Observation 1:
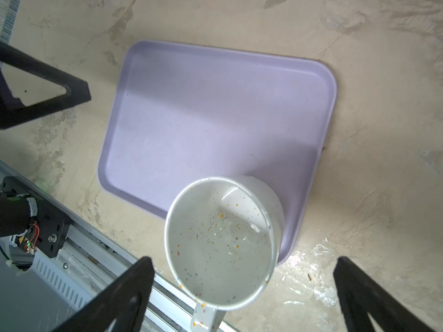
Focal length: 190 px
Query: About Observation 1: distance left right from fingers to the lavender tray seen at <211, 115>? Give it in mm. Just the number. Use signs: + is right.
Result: -40
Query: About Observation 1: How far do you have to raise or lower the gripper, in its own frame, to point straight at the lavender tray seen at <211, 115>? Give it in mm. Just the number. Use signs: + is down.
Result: -29
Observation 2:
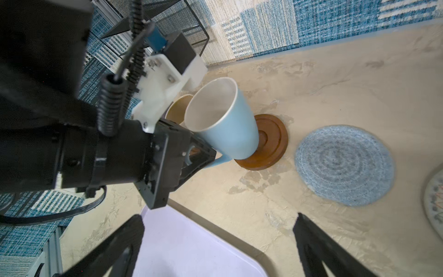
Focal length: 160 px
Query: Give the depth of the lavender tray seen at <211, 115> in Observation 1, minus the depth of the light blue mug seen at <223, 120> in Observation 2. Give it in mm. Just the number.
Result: 67
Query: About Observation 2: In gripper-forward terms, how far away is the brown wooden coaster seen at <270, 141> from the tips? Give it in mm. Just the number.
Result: 182
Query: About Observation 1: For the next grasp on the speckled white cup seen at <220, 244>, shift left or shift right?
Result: left
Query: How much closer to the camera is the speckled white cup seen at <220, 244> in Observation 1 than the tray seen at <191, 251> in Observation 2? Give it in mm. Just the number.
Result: 51
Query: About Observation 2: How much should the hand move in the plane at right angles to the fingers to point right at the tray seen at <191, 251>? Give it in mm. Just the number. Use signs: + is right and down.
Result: (-43, 192)
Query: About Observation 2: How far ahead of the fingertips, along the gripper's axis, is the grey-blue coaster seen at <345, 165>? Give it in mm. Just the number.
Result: 104
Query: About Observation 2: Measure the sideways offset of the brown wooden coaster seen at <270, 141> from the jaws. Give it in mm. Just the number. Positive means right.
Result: 96
